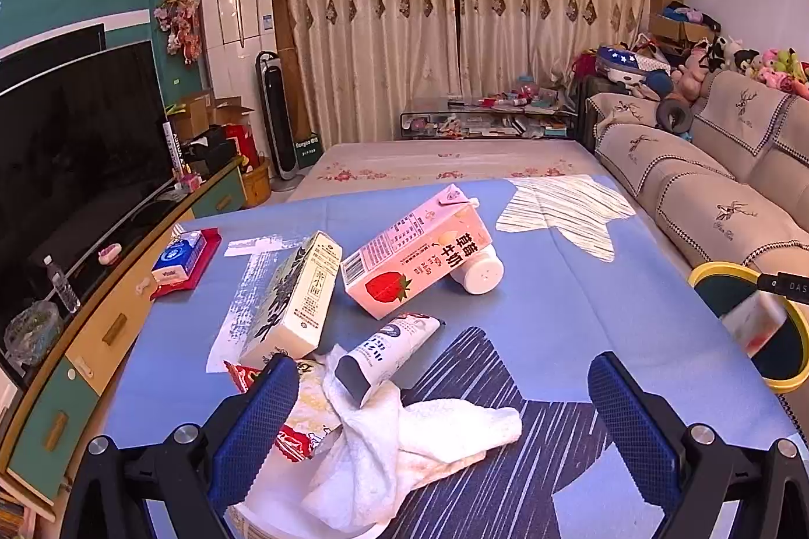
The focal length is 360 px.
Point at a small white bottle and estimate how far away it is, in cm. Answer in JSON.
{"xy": [481, 273], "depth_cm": 31.0}
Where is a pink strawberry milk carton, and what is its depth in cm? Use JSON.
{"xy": [419, 253], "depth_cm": 28.5}
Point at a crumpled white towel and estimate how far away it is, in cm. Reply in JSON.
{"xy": [419, 436], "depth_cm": 19.6}
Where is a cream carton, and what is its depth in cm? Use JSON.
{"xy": [294, 302], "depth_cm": 23.6}
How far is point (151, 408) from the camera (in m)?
0.217
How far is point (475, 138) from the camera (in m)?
2.388
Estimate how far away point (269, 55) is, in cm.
187.4
